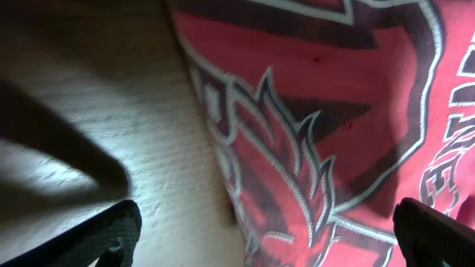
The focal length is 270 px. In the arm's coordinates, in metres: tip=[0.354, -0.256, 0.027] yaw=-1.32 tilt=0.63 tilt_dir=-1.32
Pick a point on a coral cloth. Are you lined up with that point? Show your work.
Coral cloth: at (361, 64)
Where the gripper would land if it went straight down: (265, 213)
Error right in the picture ~ 0.028 m
Error up in the picture ~ 0.051 m
Picture right, in the arm's axes = (cos(yaw), sin(yaw)) = (cos(-1.32), sin(-1.32)) = (0.248, -0.969)
Picture up, in the arm's axes = (-sin(yaw), cos(yaw)) = (0.969, 0.248)
Move = error right * picture right + error up * picture up = 0.028 * (0.248, -0.969) + 0.051 * (0.969, 0.248) = (0.056, -0.014) m
Goal = tip + move = (0.354, -0.256) + (0.056, -0.014) = (0.410, -0.270) m
Distance to move = sqrt(0.056**2 + (-0.014)**2) = 0.058 m
Lined up (within 0.02 m)? 0.058 >= 0.02, so no
